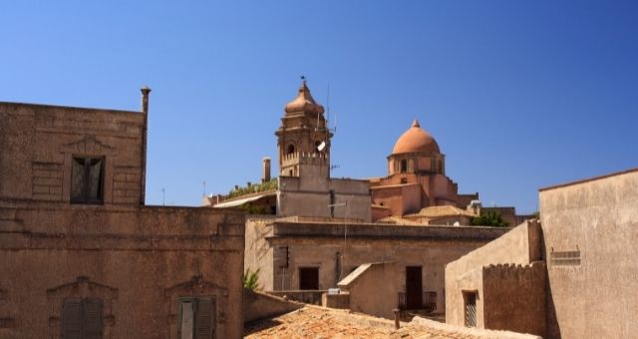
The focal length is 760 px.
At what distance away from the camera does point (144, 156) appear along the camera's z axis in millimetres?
16516

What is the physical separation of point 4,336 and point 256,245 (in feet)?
40.0

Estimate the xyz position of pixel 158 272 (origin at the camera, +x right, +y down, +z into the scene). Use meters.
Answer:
(-3.43, 2.20, 16.23)

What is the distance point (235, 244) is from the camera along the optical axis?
55.1 feet

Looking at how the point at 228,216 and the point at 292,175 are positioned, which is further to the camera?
the point at 292,175

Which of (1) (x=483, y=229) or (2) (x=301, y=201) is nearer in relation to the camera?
(1) (x=483, y=229)

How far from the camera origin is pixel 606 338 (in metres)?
16.7

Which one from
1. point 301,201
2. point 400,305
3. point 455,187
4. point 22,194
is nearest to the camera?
point 22,194

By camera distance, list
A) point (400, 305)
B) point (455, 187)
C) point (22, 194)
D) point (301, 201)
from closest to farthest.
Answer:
point (22, 194)
point (400, 305)
point (301, 201)
point (455, 187)

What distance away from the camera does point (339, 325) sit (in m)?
17.7

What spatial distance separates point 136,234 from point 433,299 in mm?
14299

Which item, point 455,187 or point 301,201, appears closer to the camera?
point 301,201

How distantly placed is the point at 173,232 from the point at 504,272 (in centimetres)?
788

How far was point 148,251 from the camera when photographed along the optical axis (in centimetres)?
1622

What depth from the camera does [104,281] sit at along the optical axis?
15.9 meters

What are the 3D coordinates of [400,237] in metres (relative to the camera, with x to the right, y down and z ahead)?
(2.94, 2.47, 27.58)

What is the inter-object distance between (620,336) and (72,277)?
38.0 ft

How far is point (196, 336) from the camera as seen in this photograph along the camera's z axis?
53.4 ft

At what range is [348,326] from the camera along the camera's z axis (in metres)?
17.4

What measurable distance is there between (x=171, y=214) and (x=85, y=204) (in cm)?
181

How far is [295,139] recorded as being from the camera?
5053 centimetres

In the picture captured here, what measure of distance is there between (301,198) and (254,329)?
84.0 ft

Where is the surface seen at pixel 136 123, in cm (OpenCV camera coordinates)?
(-397, -101, 1656)
